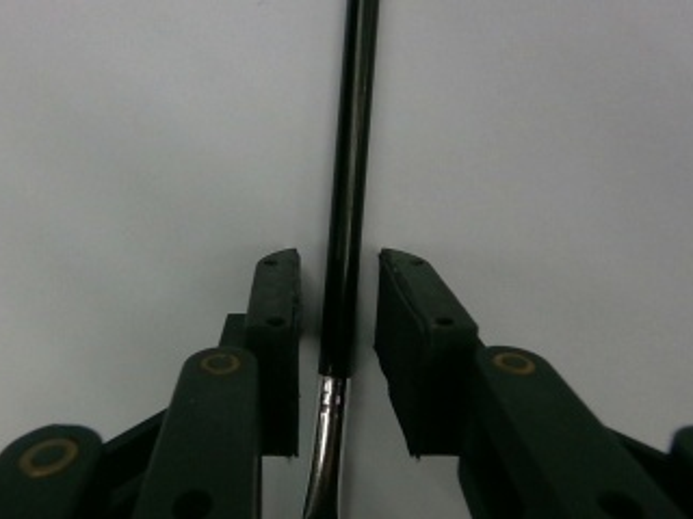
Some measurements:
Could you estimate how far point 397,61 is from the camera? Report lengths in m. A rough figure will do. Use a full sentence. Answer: The z-distance from the camera to point 397,61 is 0.11 m.
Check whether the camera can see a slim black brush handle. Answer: Yes
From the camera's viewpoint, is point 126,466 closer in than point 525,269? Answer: Yes
